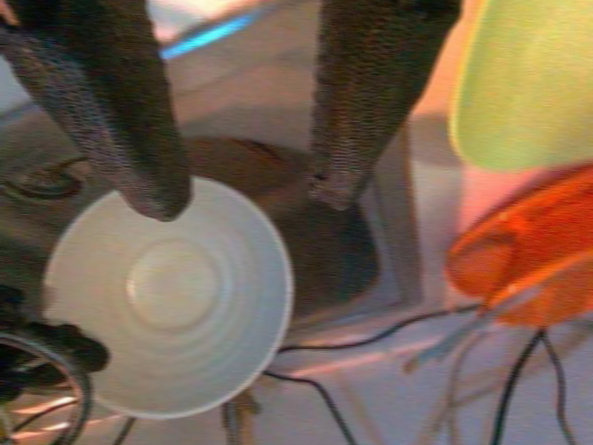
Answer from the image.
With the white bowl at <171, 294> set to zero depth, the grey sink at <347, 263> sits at 125 mm.
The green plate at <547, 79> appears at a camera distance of 194 mm.
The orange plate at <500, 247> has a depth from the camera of 347 mm.
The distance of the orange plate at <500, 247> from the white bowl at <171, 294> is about 270 mm.
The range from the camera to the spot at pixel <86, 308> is 277 mm.
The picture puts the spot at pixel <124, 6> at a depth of 65 mm.
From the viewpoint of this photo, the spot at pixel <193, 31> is 151 mm away.
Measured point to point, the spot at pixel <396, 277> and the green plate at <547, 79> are 233 mm apart.
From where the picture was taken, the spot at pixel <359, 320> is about 483 mm away.
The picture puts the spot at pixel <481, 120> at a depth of 196 mm.
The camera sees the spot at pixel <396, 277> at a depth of 394 mm.
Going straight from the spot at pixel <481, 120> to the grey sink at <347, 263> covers 261 mm.
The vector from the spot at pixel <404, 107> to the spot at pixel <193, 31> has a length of 113 mm.
